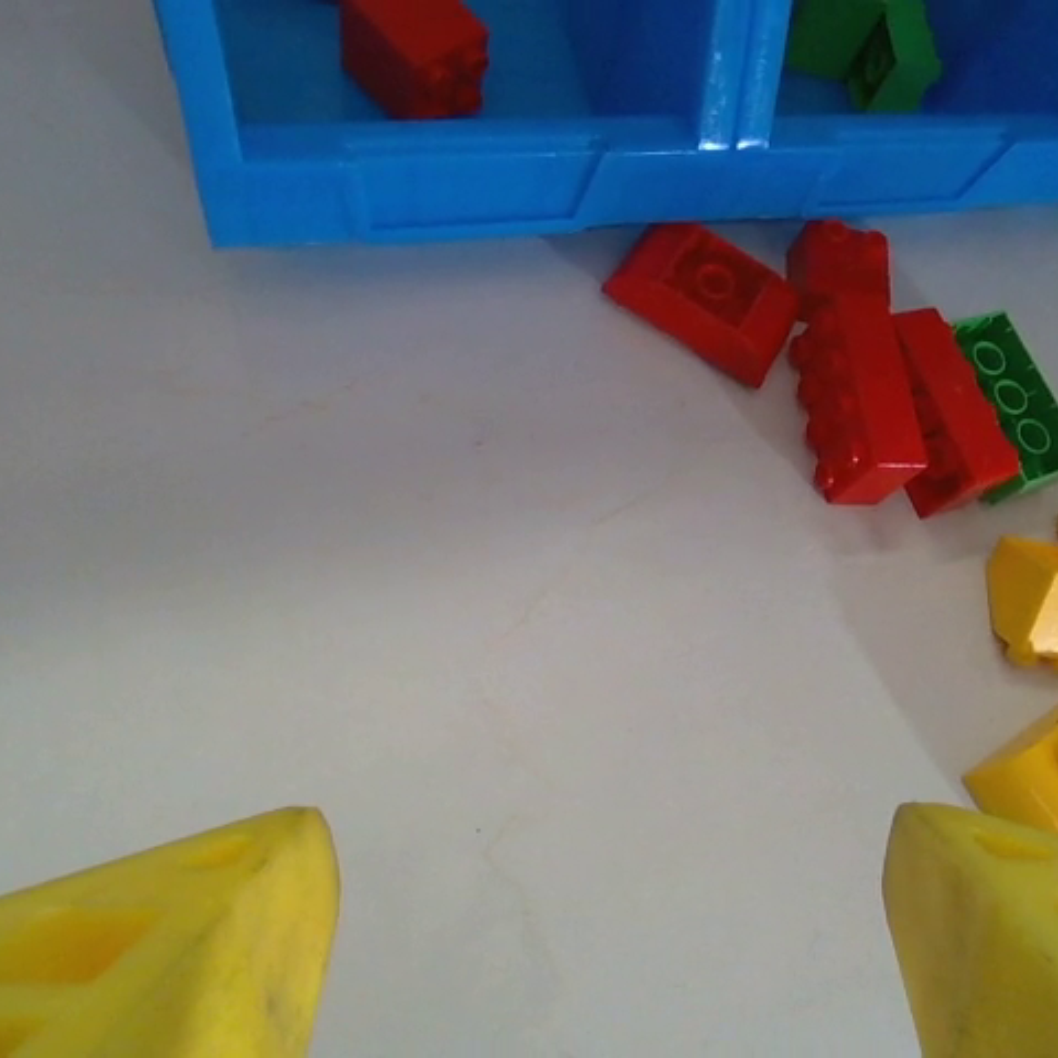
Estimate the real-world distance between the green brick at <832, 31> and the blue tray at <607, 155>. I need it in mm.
158 mm.
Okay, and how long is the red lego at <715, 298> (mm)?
58 mm.
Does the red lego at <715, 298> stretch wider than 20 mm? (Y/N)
Y.
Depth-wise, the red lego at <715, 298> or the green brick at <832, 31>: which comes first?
The red lego.
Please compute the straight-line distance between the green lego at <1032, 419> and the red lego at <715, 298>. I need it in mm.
119 mm.
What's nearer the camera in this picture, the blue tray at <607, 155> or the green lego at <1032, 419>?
The blue tray.
